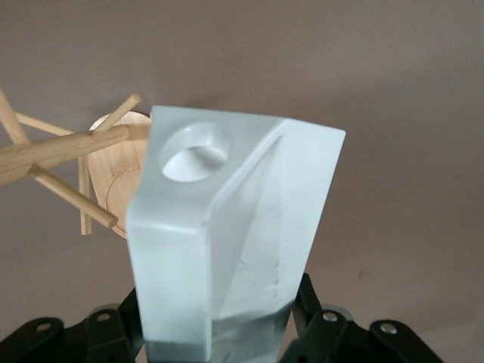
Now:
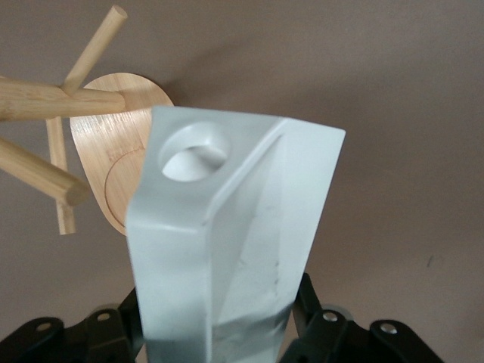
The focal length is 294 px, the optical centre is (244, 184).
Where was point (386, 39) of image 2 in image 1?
[333, 102]
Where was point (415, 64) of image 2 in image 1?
[355, 122]
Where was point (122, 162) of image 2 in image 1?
[122, 178]
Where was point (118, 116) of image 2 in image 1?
[122, 143]
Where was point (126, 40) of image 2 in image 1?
[134, 86]
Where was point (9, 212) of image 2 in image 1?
[27, 209]
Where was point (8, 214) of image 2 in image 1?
[27, 210]
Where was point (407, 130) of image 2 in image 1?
[348, 171]
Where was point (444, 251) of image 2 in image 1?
[373, 267]
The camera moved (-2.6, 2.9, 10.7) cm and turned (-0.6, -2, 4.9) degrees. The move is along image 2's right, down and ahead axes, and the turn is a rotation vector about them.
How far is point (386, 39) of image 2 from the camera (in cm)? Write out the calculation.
Same point in image 1: (333, 102)
Lens distortion: small
With the camera's turn undone = (333, 102) rotated by (0.6, 2, -4.9) degrees = (337, 90)
Shift in y = 90 − 39 = 51 px
Pixels from centre = 90 − 184 = -94 px
Depth = (focal length × move down − pixels from centre × move ahead) ÷ shift = (294 × 2.9 − (-94) × 10.7) ÷ 51 = (852.6 − (-1005.8)) ÷ 51 = 1858.4 ÷ 51 = 36.4 cm
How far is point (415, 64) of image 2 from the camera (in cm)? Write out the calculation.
Same point in image 1: (355, 122)
Lens distortion: small
With the camera's turn undone = (355, 122) rotated by (0.6, 2, -4.9) degrees = (361, 108)
Shift in x = 361 − 415 = -54 px
Pixels from centre = 361 − 244 = 117 px
Depth = (focal length × move right − pixels from centre × move ahead) ÷ shift = (294 × (-2.6) − 117 × 10.7) ÷ (-54) = (-764.4 − 1251.9) ÷ (-54) = -2016.3 ÷ (-54) = 37.3 cm
